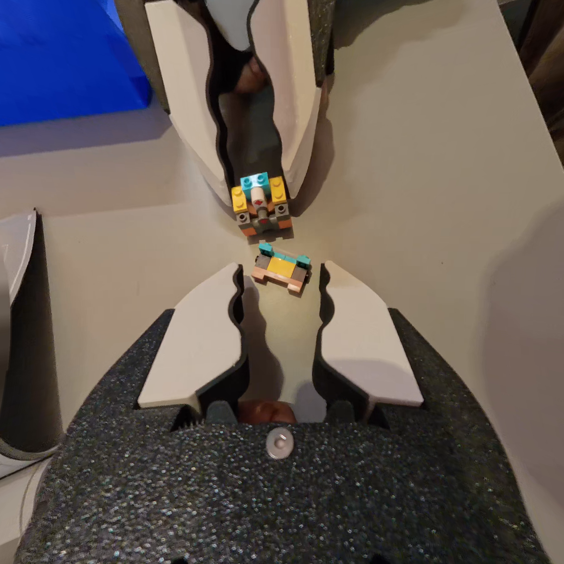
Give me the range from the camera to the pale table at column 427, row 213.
Around 15.9 centimetres.

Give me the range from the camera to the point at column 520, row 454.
Around 12.4 centimetres.

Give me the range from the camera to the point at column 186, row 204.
Around 17.3 centimetres.

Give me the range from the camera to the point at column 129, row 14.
Around 10.8 centimetres.

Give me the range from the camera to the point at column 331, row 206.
Around 16.6 centimetres.

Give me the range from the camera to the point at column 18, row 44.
Around 14.5 centimetres.

